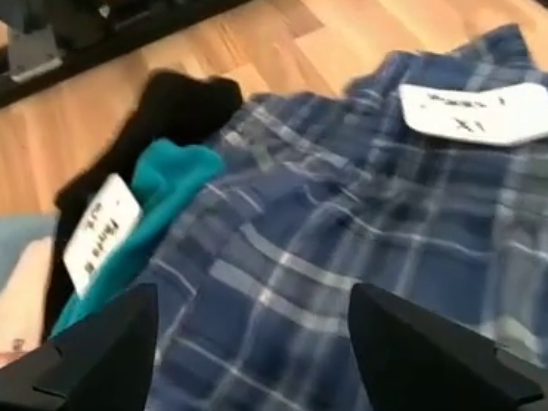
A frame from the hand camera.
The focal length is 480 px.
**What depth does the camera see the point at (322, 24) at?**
468 millimetres

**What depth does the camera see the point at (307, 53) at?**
448 millimetres

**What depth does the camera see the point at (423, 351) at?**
78 millimetres

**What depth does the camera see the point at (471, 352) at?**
74 millimetres

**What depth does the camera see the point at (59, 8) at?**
416 millimetres

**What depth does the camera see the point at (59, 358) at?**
65 millimetres

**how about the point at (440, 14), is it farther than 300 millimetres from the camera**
Yes

